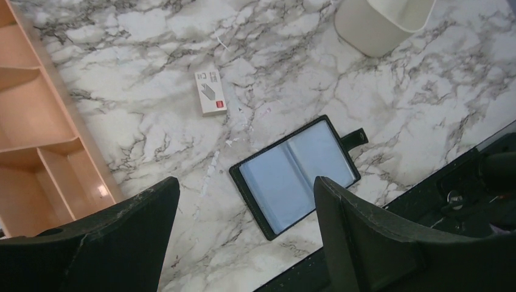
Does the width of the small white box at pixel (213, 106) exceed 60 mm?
no
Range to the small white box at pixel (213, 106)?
320 mm
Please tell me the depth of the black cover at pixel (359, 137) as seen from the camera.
358 mm
